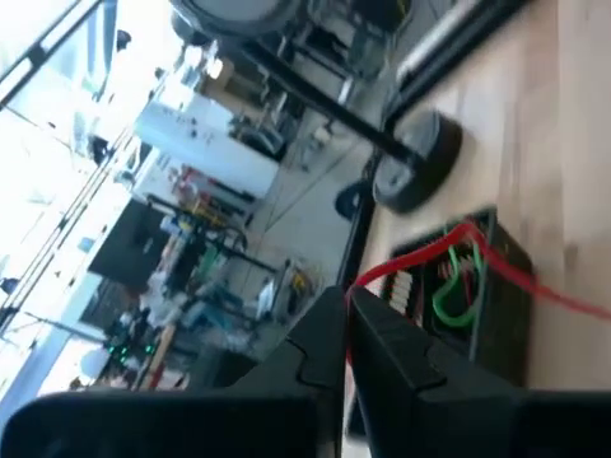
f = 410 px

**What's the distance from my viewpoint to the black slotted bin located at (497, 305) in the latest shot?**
0.24 m

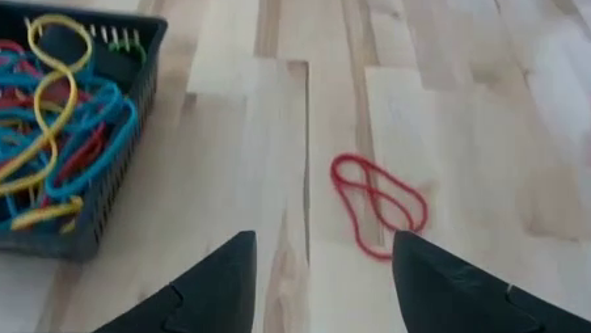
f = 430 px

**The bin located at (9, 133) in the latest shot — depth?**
0.20 m

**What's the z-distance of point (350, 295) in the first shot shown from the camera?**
0.10 m

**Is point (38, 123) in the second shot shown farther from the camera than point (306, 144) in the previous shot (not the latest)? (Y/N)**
N

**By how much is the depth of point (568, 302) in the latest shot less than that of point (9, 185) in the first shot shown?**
3.34 m

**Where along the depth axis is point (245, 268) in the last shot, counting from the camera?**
0.09 m

